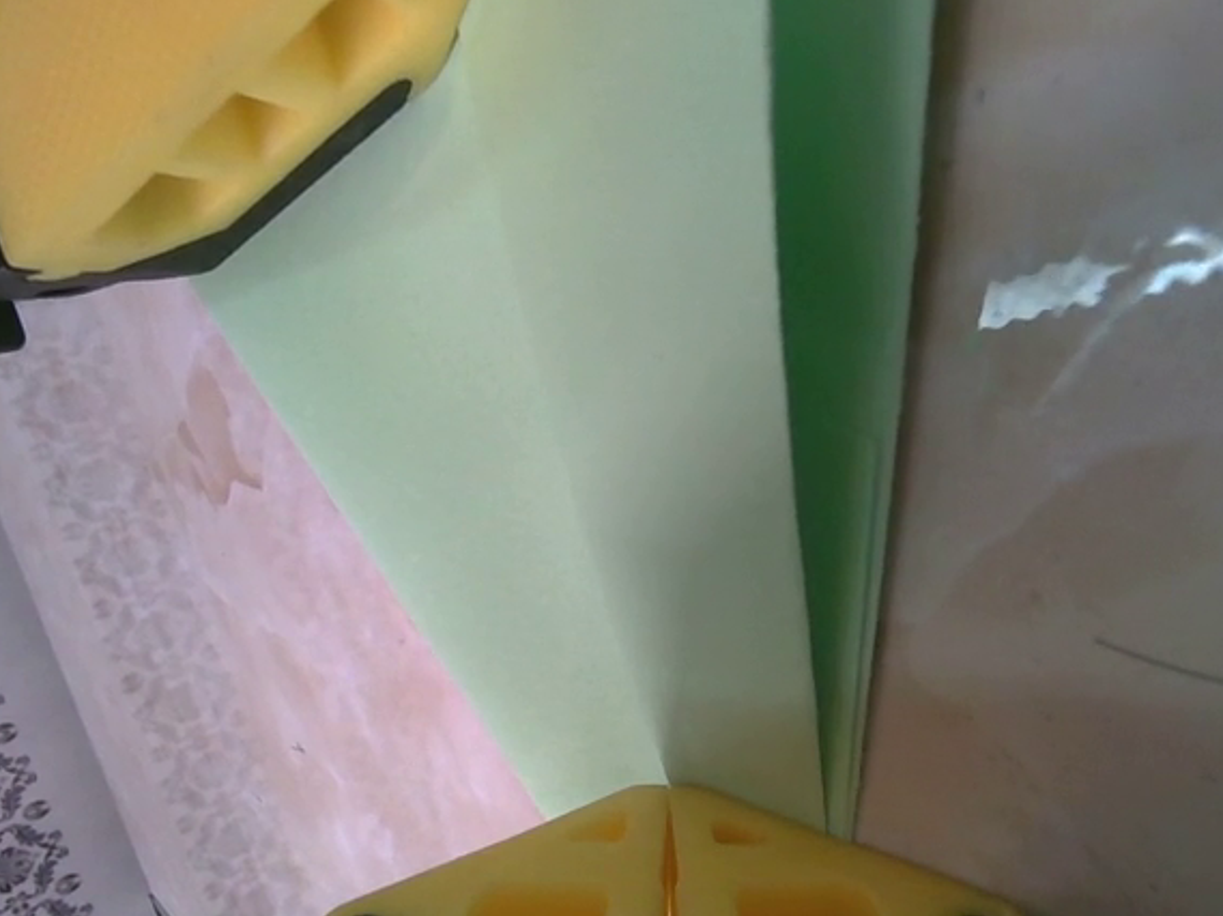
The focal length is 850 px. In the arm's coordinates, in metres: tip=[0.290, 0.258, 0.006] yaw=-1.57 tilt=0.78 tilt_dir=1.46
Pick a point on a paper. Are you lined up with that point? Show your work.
Paper: pixel (587, 413)
Going straight down, the gripper lands at: (679, 827)
Error right in the picture ≈ -0.010 m
Error up in the picture ≈ 0.045 m
Picture right, in the arm's axes = (cos(yaw), sin(yaw)) = (cos(-1.57), sin(-1.57)) = (0.001, -1.000)
Picture up, in the arm's axes = (-sin(yaw), cos(yaw)) = (1.000, 0.001)
Move = error right · picture right + error up · picture up = -0.010 · (0.001, -1.000) + 0.045 · (1.000, 0.001) = (0.045, 0.010) m
Goal = tip + move = (0.290, 0.258) + (0.045, 0.010) = (0.335, 0.268) m
Distance to move = √(0.045² + 0.010²) = 0.046 m
Lined up (within 0.02 m)? 0.046 ≥ 0.02, so no
